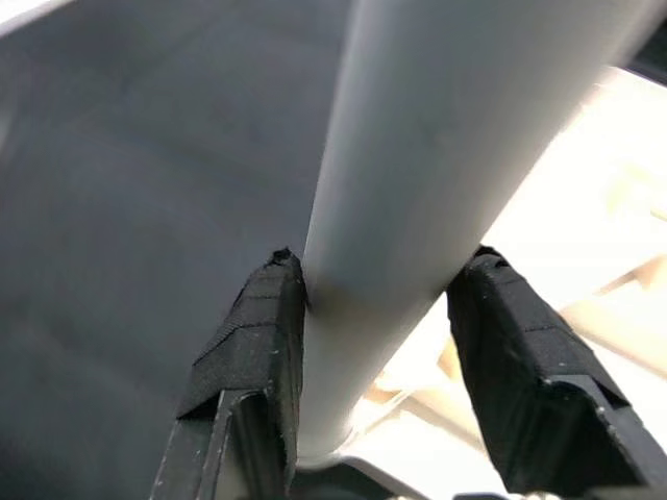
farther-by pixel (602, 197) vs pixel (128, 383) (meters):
0.140
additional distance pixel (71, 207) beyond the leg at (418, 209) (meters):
0.256
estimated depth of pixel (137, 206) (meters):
0.334
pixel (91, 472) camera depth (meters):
0.227
